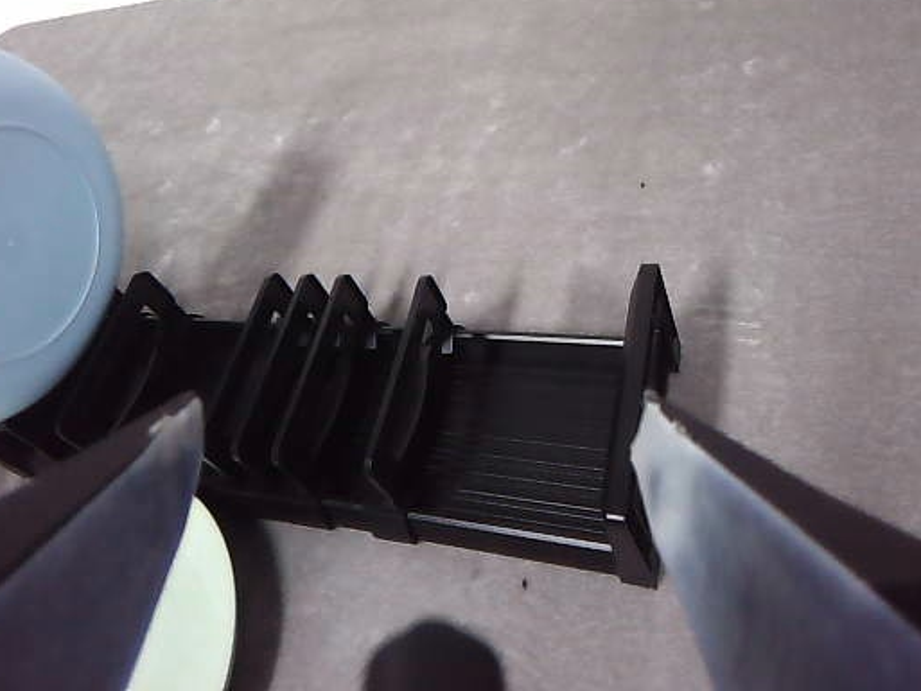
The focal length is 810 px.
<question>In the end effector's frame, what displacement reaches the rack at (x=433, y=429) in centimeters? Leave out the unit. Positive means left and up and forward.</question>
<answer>(-0.7, -16.6, 24.9)</answer>
